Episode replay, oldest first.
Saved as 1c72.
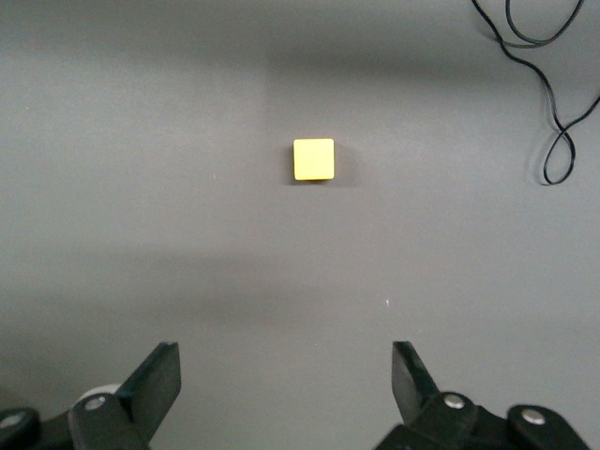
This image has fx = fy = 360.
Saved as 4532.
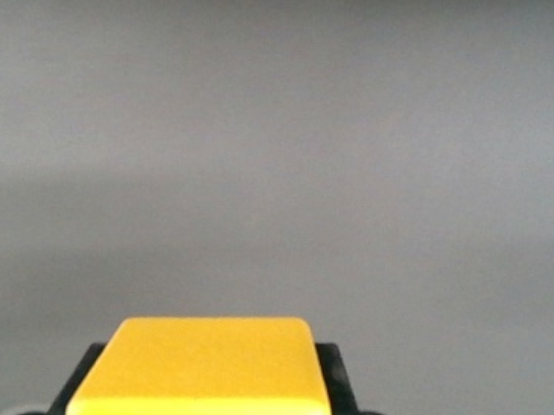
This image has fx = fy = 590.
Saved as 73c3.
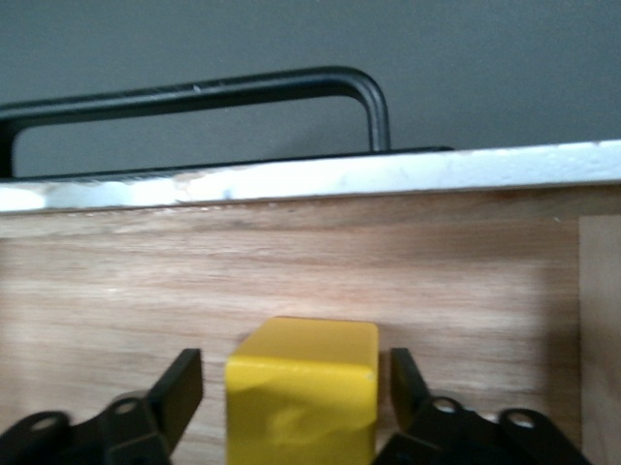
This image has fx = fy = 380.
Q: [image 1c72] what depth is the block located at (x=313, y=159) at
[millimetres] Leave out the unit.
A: 456
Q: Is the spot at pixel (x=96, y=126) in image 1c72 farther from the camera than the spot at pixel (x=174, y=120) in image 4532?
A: yes
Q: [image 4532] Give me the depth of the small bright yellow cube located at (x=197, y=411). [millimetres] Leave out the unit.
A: 107
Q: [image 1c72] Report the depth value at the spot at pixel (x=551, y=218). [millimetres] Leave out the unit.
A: 500
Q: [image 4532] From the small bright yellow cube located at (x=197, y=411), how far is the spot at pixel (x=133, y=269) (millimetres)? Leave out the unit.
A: 329
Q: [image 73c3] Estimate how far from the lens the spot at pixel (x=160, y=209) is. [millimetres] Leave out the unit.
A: 135
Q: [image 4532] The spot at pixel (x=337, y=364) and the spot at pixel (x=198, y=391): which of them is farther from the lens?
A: spot at pixel (x=337, y=364)
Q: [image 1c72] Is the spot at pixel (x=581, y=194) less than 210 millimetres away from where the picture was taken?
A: no
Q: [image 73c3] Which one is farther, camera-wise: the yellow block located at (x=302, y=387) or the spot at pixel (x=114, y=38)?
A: spot at pixel (x=114, y=38)
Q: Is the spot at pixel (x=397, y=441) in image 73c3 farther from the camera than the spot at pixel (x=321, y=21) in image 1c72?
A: no
